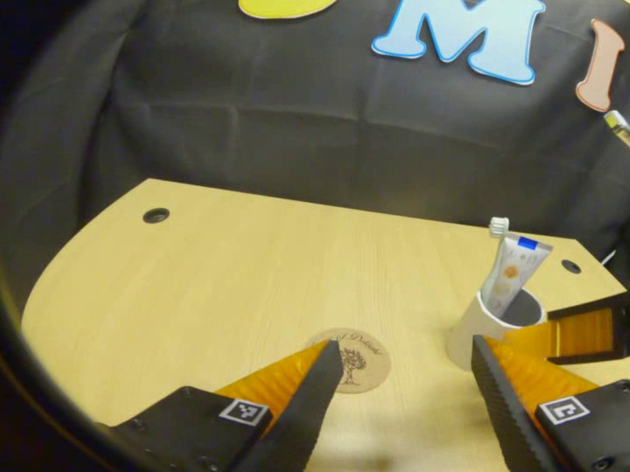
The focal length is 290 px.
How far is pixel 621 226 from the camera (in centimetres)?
60.3

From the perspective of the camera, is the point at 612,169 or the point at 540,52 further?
the point at 612,169

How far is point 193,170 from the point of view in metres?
0.768

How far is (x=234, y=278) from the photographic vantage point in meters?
0.409

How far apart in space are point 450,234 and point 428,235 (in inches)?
2.46

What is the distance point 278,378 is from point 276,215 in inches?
19.43

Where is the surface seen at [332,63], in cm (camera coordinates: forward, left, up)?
(57.2, -0.5, 47.5)

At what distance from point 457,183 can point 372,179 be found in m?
0.233

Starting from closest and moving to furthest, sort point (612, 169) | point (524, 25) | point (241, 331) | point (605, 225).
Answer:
point (241, 331), point (524, 25), point (612, 169), point (605, 225)

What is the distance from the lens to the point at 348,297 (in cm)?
39.2

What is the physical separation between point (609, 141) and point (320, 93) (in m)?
0.942

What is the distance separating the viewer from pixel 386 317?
1.175 ft

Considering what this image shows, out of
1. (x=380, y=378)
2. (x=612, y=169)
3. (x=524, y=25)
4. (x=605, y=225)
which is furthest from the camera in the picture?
(x=605, y=225)

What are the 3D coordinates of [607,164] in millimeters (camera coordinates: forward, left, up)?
(513, -942, 269)

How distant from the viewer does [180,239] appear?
0.476 metres

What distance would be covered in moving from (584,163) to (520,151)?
27.1 cm

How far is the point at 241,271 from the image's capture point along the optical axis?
1.391ft

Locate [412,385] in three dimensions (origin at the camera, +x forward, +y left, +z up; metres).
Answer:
(0.261, -0.093, -0.193)

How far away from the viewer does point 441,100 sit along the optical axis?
0.567 meters

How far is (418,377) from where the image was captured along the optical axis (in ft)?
0.887

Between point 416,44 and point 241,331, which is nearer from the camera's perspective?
point 241,331

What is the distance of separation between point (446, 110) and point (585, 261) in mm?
626

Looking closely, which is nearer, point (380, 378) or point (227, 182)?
point (380, 378)
